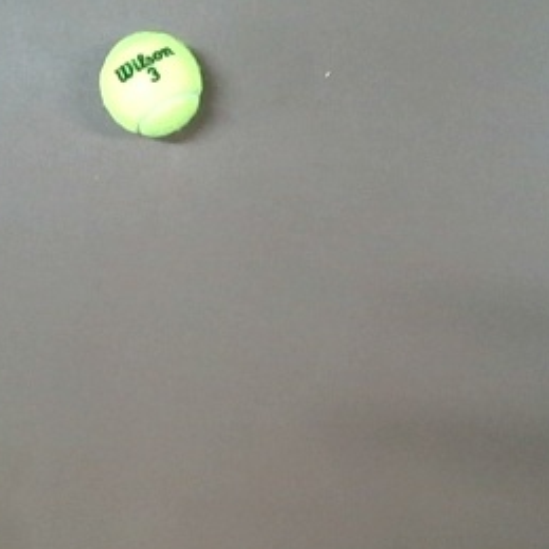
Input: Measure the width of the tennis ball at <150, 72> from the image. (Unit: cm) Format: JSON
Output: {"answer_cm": 6.7}
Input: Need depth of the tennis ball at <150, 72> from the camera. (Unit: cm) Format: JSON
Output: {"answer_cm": 53.2}
